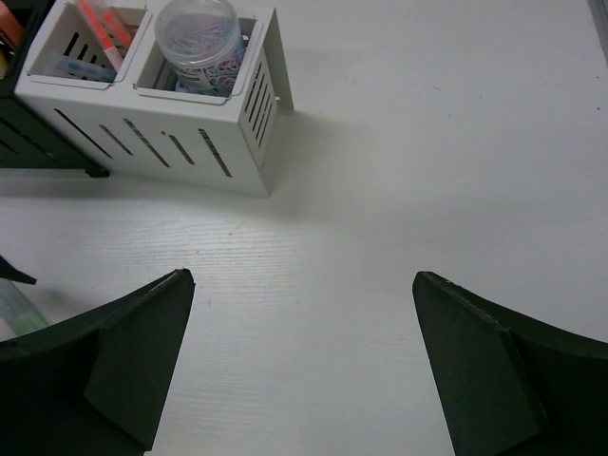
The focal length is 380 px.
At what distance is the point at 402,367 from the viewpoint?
0.306 m

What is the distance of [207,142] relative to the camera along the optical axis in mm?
289

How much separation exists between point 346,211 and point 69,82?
24.9 centimetres

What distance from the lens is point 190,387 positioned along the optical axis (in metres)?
0.315

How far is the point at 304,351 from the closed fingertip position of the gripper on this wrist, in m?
0.189

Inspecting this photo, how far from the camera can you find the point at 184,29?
26.6cm

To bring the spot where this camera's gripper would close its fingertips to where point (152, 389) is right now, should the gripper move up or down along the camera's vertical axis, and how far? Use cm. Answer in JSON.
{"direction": "down", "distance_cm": 2.9}

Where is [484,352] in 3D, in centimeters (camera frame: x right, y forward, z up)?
(4.5, 9.0, -3.1)

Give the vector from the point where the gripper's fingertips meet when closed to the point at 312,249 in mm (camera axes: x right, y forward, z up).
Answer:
(10, 199, 0)

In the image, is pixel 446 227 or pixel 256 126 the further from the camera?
pixel 446 227

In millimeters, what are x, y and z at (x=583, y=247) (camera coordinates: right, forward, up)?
(250, 326, -19)

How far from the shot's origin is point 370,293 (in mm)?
329

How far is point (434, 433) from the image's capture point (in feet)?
0.943

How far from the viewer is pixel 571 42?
1.322ft

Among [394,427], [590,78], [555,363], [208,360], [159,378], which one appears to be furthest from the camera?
[590,78]

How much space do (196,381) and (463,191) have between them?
0.296 meters

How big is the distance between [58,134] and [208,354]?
0.769ft

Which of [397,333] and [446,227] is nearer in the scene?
[397,333]

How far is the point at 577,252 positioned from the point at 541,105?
0.156m

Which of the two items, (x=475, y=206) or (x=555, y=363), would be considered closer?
(x=555, y=363)

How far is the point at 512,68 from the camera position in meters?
0.398

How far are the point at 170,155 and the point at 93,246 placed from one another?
131 millimetres

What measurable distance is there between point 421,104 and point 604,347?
36.0 centimetres

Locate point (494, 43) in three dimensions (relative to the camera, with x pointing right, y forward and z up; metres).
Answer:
(0.216, 0.412, 0.204)

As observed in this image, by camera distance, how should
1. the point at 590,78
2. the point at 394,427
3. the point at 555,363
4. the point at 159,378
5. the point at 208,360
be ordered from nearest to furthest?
1. the point at 555,363
2. the point at 159,378
3. the point at 394,427
4. the point at 208,360
5. the point at 590,78

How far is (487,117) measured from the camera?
0.380m

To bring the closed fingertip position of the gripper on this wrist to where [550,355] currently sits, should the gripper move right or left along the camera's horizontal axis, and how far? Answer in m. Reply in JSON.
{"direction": "right", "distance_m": 0.045}
